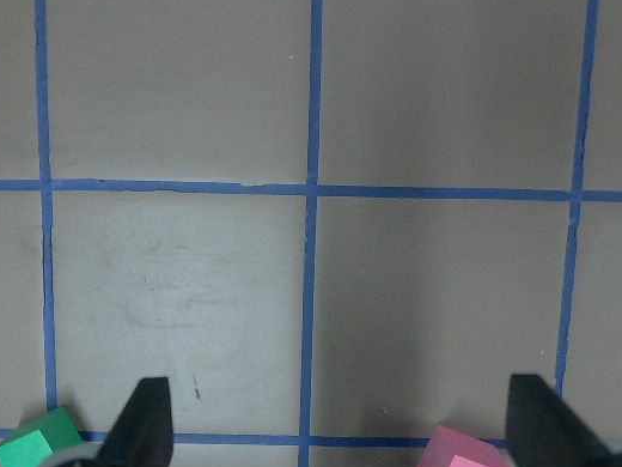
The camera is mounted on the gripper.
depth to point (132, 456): 0.11 m.
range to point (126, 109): 0.49 m.
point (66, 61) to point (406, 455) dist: 0.47 m.
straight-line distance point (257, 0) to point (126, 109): 0.15 m.
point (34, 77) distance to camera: 0.49 m.
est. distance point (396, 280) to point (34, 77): 0.37 m.
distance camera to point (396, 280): 0.51 m.
